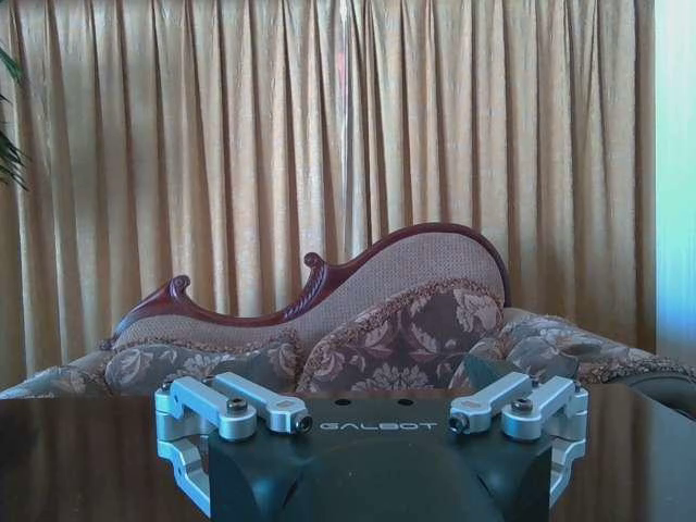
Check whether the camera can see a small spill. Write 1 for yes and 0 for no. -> 0
Give the pixel coordinates of any gold curtains. -> (327,143)
Determine whether the spot at pixel (126,151) is positioned at a distance of less than 10 feet from the camera. Write 1 for yes and 0 for no. -> 1
Estimate how far from the lens the sofa at (381,327) is. Give it in feet. Use a full sentence. -> The depth of the sofa at (381,327) is 4.9 feet.
